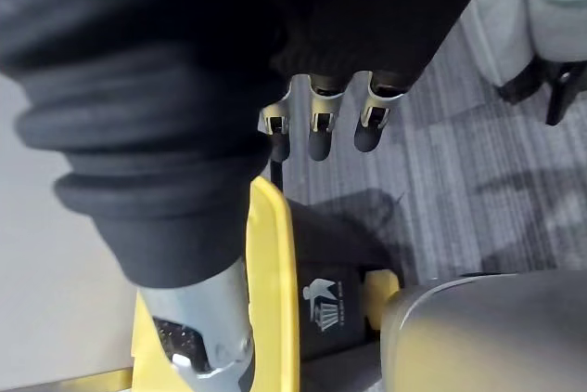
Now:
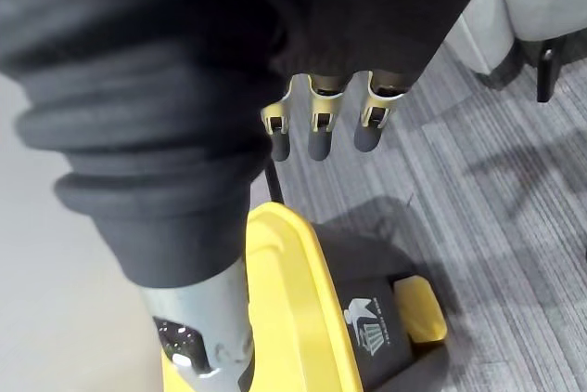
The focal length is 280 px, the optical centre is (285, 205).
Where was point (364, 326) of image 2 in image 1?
[321, 304]
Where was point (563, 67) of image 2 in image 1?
[580, 93]
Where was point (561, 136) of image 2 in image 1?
[558, 162]
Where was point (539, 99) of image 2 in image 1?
[547, 121]
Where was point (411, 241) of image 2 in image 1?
[391, 236]
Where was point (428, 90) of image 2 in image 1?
[444, 90]
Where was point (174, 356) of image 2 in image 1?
on the gripper
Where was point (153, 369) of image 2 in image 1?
[127, 306]
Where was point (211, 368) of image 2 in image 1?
on the gripper
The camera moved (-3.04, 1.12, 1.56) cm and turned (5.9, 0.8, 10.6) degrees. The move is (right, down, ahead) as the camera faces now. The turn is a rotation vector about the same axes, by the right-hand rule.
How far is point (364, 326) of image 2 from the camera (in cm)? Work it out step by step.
In image 1: (321, 304)
Lens distortion: small
With the camera's turn undone = (321, 304) rotated by (-5.9, -0.8, -10.6) degrees = (339, 329)
Shift in x = 339 - 364 = -25 px
Pixels from centre = 339 - 285 = 54 px
Depth = (focal length * move right - pixels from centre * move ahead) / shift = (280 * (-3.04) - 54 * 1.56) / (-25) = (-851.2 - 84.24) / (-25) = -935.44 / (-25) = 37.4 cm
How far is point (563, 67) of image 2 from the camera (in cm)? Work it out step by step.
In image 1: (580, 93)
Lens distortion: too large to triangulate
Depth by eye ≈ 50.7 cm
